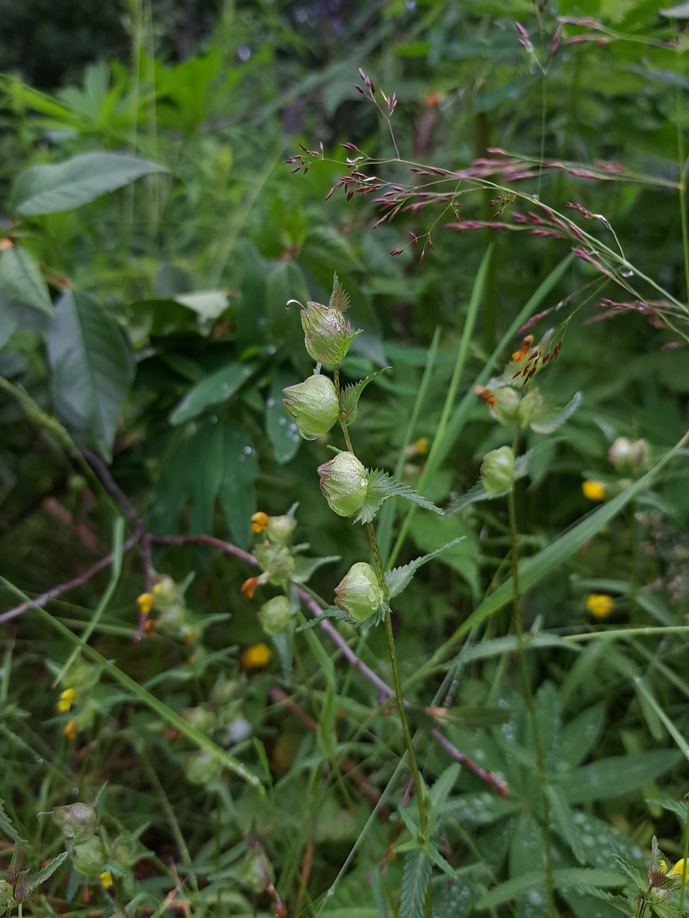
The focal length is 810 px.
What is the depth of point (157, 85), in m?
0.41
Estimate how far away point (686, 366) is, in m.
0.34
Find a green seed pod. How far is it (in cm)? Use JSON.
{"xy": [359, 592], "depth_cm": 16.7}
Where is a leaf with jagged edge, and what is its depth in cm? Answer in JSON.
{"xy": [385, 492], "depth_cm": 16.6}
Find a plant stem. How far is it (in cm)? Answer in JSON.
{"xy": [392, 646], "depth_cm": 17.4}
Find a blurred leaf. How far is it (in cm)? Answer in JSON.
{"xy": [88, 369], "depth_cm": 30.3}
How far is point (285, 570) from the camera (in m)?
0.21
